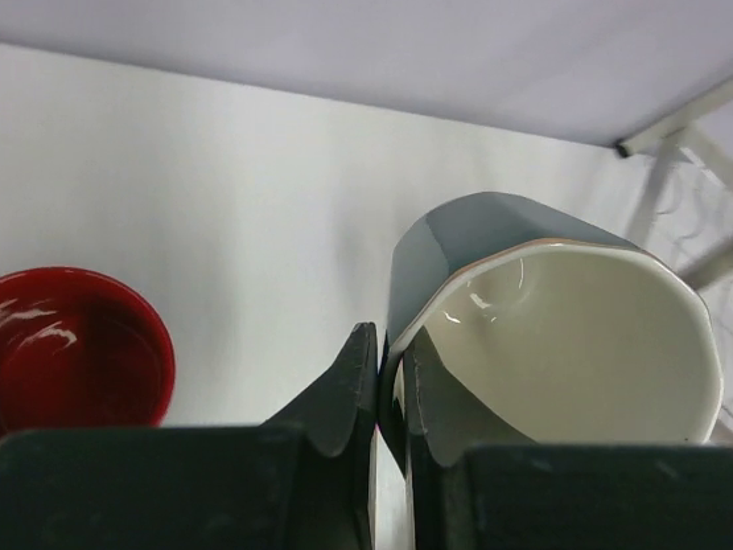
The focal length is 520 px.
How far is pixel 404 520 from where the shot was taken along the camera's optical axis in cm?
39.1

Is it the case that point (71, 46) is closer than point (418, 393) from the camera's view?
No

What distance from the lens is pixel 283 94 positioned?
0.444 m

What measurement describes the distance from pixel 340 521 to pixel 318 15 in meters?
0.380

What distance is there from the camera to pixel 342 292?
0.421m

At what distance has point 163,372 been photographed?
26.2cm

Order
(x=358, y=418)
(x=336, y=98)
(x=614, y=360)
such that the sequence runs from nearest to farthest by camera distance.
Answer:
(x=358, y=418) → (x=614, y=360) → (x=336, y=98)

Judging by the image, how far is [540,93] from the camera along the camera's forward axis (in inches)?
19.13

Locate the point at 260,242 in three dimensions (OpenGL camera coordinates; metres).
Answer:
(-0.082, 0.025, -0.406)

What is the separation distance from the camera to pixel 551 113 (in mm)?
521

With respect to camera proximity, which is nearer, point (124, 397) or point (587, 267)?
point (587, 267)

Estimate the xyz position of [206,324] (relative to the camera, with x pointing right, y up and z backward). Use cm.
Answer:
(-11.5, -3.6, -37.7)

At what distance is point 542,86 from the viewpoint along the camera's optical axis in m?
0.476

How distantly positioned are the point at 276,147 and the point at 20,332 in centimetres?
22.6

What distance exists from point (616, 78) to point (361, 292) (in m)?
0.314

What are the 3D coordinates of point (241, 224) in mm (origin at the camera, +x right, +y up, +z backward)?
(-97, 39, -404)

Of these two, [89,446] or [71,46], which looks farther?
[71,46]

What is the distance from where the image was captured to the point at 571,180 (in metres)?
0.548

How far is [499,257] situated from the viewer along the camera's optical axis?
0.371 ft

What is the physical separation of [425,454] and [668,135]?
0.610 metres

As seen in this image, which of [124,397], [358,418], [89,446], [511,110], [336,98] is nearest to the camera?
[89,446]

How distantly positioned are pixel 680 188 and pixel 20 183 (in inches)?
23.72

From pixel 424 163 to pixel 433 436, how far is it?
432 millimetres
